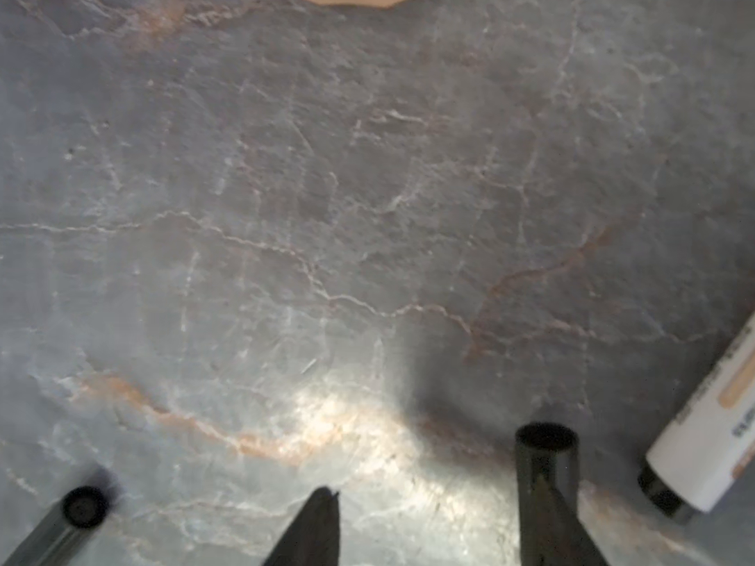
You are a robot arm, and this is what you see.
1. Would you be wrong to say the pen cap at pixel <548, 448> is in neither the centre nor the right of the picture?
Yes
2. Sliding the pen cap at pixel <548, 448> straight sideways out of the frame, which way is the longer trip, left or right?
Left
